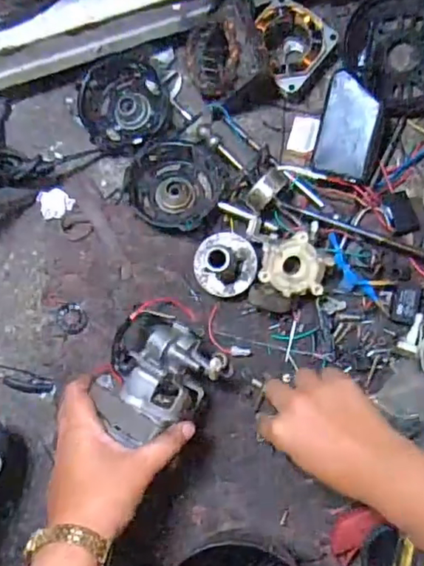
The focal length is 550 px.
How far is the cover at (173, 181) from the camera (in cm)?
51.8
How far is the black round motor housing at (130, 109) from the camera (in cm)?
54.1
